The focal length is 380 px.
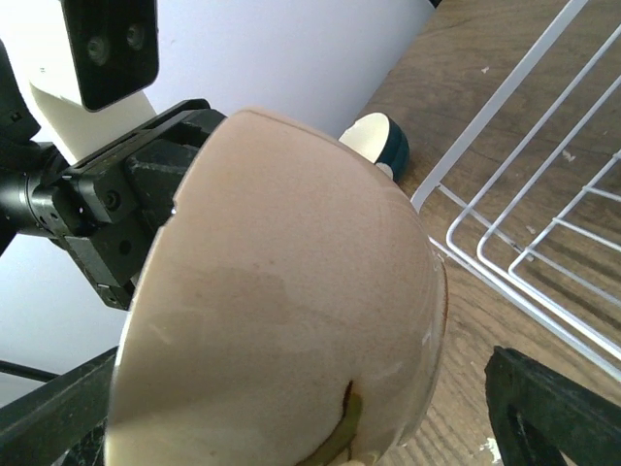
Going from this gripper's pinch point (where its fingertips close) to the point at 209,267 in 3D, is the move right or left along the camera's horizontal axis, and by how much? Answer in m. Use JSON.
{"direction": "left", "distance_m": 0.020}

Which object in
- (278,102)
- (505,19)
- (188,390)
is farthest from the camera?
(278,102)

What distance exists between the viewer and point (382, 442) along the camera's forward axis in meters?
0.085

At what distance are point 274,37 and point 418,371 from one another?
646 millimetres

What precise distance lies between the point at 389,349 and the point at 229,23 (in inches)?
25.16

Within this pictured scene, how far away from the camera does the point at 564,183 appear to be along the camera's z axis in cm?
30.4

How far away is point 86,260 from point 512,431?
15.5 cm

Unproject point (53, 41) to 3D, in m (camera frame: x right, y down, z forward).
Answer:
(-0.082, -0.061, 0.120)

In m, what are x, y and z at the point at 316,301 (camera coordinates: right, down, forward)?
(0.002, 0.013, 0.073)

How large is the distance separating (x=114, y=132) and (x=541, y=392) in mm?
175

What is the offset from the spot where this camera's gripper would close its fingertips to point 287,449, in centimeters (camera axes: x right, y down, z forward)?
(-0.6, 0.7, -2.2)

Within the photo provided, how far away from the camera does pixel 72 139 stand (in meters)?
0.150

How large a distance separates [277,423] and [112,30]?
136 millimetres

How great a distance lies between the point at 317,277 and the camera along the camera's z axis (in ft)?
0.245

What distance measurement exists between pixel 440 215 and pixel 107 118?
0.325 meters

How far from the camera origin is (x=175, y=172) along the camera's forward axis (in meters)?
0.139

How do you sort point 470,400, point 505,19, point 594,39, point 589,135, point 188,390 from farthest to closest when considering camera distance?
point 505,19 > point 594,39 > point 589,135 > point 470,400 > point 188,390

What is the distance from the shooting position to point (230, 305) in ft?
0.226

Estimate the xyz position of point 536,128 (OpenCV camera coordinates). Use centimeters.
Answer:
(17.4, -8.0, 28.7)

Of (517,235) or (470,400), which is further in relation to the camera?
(517,235)

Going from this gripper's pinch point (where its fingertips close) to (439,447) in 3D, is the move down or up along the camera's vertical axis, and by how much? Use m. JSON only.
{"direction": "down", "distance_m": 0.128}

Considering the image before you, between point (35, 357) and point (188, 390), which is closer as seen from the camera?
point (188, 390)

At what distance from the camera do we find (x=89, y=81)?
0.421 feet

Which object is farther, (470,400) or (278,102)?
(278,102)

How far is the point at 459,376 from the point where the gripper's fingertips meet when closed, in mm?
248

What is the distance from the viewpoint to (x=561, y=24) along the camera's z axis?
231mm

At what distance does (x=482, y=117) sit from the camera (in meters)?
0.247
